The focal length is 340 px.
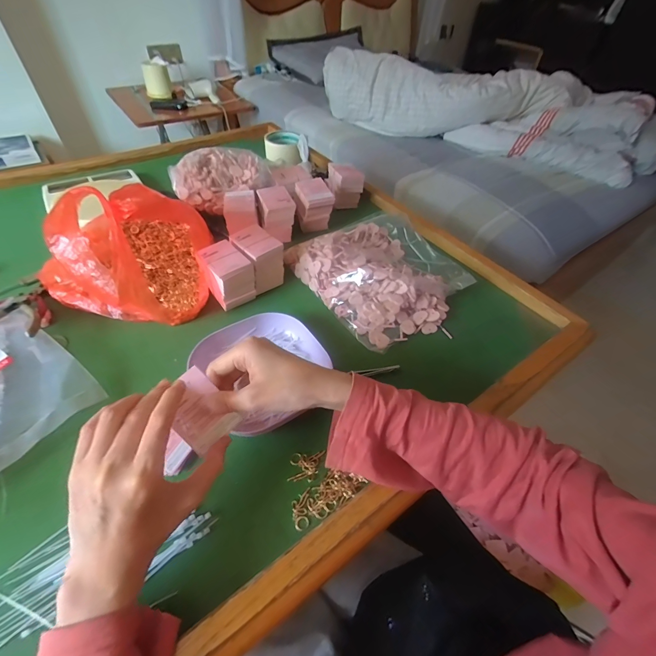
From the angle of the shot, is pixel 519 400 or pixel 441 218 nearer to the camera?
pixel 519 400

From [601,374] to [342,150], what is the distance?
4.771 ft

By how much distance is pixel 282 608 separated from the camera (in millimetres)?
252

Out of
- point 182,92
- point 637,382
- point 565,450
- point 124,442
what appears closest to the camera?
point 124,442

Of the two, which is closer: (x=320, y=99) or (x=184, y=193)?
(x=184, y=193)

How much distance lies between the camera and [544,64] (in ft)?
6.674

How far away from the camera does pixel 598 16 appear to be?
1.616 m

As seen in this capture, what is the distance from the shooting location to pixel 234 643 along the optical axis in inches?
9.35

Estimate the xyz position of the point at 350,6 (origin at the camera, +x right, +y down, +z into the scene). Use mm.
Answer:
(114, -1651, 1726)

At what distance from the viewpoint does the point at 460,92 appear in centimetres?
112.2

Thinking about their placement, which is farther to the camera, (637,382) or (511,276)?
(637,382)

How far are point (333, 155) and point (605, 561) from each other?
1.335m

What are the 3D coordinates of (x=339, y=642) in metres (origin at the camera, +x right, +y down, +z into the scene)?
(0.012, 0.337, 0.359)

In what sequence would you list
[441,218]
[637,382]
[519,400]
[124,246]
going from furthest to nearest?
[637,382]
[441,218]
[519,400]
[124,246]

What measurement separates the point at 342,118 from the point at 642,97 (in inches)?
39.28

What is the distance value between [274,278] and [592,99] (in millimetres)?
1470

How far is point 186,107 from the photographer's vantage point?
1.463 m

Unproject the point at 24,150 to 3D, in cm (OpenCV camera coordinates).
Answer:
(-118.3, -69.0, 130.7)

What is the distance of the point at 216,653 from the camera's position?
233 mm

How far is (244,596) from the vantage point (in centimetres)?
25.3

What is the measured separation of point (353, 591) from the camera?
1.292 ft

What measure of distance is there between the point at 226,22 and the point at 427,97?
984 millimetres

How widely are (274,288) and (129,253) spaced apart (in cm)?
19.7
